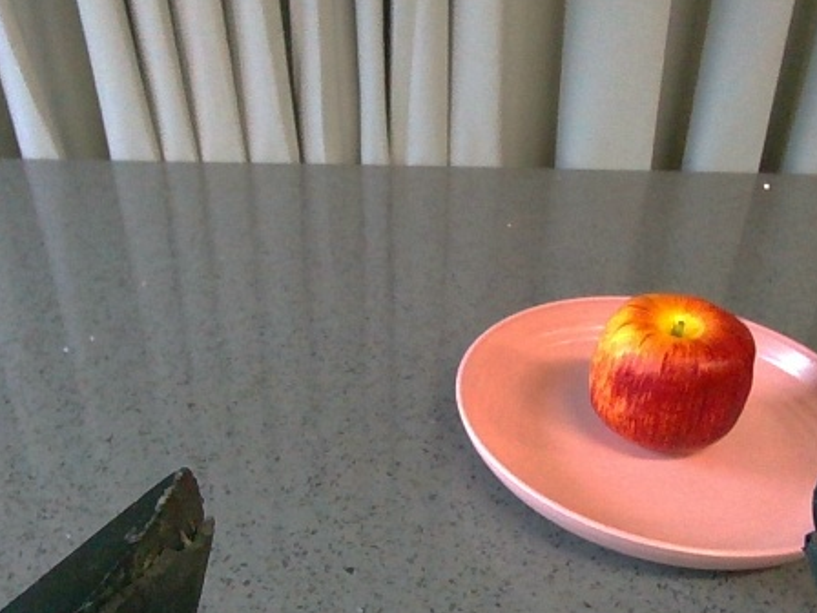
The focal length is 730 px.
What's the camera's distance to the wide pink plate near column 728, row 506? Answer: Around 31.1 centimeters.
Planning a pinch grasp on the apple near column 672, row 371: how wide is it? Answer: Around 6.8 centimeters.
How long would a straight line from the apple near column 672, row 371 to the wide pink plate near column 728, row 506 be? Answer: Around 6.6 centimeters.
